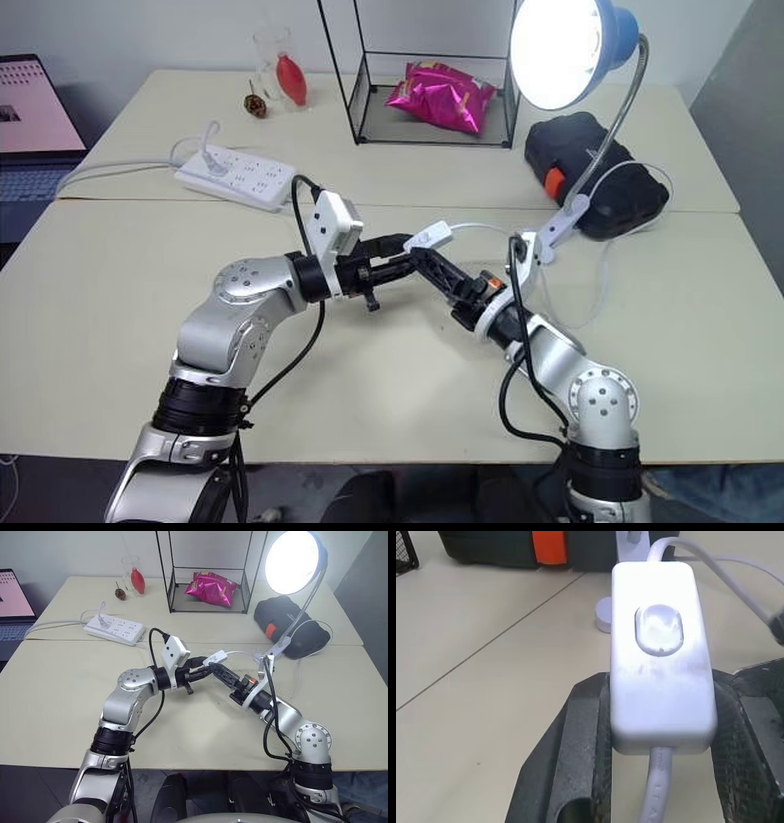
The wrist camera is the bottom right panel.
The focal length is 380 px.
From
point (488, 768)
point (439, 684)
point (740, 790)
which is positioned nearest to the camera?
point (740, 790)

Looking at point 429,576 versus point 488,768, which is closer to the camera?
point 488,768

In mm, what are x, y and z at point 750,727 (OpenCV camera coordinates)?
(29, 9, 66)

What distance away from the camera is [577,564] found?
36.4 cm

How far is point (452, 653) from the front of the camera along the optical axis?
285mm

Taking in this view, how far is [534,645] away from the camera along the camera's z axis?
0.938 feet

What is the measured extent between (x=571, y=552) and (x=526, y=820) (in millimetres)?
328

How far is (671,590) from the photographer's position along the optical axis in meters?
0.09

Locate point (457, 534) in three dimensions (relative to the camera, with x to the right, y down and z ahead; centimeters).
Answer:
(-12.9, -13.9, 36.5)

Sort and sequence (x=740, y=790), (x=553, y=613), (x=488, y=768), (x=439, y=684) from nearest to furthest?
(x=740, y=790) → (x=488, y=768) → (x=439, y=684) → (x=553, y=613)

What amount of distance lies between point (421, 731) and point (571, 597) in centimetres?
16.9

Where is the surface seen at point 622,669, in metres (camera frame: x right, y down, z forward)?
(0.008, -0.002, 0.085)

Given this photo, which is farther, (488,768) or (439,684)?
(439,684)

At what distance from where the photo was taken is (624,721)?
0.08 meters

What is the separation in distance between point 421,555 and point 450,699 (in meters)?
0.24

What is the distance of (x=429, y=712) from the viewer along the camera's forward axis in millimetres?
242

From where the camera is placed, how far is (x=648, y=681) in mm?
81

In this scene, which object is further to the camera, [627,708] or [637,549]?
[637,549]

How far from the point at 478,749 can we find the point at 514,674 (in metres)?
0.06

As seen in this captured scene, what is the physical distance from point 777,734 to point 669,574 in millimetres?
49

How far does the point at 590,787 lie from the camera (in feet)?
0.20

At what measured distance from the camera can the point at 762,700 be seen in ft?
0.24

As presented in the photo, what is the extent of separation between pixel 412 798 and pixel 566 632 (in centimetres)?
15.5
